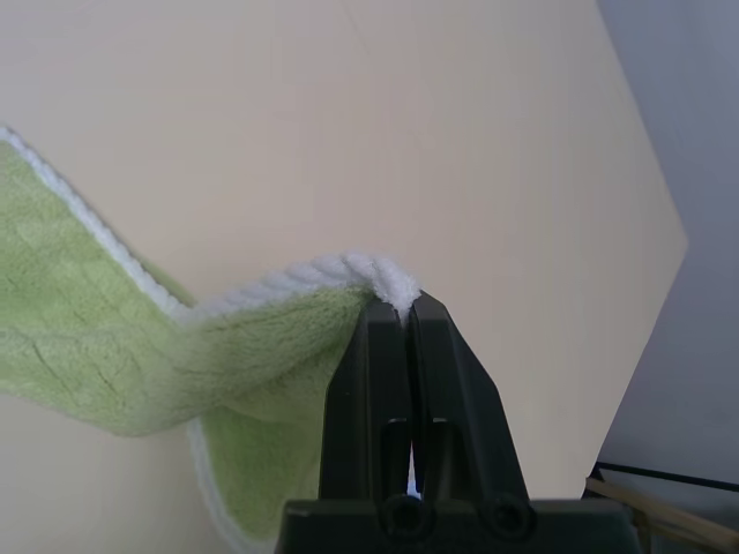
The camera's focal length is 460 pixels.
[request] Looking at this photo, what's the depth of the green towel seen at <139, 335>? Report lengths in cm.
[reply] It's about 21.4 cm away.
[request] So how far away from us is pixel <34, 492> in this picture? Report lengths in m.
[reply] Depth: 0.214 m.
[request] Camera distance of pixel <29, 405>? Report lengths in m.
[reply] The depth is 0.209 m.
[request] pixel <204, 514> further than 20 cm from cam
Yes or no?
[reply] Yes.
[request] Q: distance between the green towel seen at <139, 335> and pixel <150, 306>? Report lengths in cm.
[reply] Somewhere around 1.6 cm.
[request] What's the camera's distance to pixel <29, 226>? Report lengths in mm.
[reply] Roughly 213 mm.
